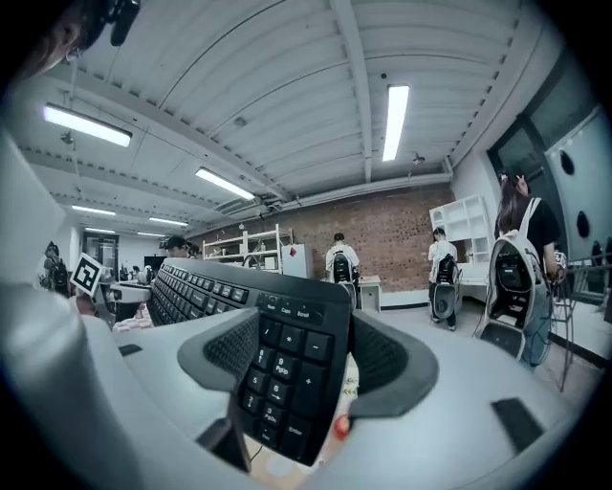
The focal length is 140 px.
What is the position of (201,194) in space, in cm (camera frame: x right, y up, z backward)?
(-255.0, 112.3, -304.0)

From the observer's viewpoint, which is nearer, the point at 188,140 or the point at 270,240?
the point at 188,140

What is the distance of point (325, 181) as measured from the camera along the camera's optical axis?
313.0 cm

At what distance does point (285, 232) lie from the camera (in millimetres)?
3510

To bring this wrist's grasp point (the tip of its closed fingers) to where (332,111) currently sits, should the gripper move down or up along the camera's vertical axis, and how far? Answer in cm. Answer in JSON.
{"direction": "up", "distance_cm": 163.0}

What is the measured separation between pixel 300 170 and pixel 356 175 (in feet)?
4.05

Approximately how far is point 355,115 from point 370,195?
6.258 ft

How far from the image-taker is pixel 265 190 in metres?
3.32

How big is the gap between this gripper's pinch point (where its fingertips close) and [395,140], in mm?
2173

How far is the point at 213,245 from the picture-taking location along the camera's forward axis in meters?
4.18

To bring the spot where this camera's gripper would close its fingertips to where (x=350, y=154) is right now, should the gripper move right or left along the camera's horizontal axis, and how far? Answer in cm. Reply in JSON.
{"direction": "right", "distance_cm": 81.0}

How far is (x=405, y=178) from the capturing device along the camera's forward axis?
238.4 centimetres

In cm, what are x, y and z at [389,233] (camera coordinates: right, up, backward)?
(182.9, 15.4, -283.4)

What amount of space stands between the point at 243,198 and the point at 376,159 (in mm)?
3065

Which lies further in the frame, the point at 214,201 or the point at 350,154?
the point at 214,201

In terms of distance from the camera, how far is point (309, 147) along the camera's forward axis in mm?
2063

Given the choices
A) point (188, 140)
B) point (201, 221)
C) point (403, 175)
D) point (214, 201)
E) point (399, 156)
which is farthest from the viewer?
point (201, 221)

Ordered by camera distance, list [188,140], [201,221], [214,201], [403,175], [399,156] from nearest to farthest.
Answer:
[188,140] < [399,156] < [403,175] < [214,201] < [201,221]

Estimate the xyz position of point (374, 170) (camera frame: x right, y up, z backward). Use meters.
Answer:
(1.484, 1.474, -2.719)

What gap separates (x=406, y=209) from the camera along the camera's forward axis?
271.7 centimetres

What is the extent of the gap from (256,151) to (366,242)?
9.031 feet

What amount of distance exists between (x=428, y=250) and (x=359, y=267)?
156.1 centimetres

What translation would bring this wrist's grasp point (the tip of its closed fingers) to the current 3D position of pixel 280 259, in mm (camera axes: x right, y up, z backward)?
(-506, -369, -2951)

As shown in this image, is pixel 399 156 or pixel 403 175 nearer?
pixel 399 156

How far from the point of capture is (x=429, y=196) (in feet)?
8.26

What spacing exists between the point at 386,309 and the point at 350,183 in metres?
3.00

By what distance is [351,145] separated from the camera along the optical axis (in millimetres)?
2025
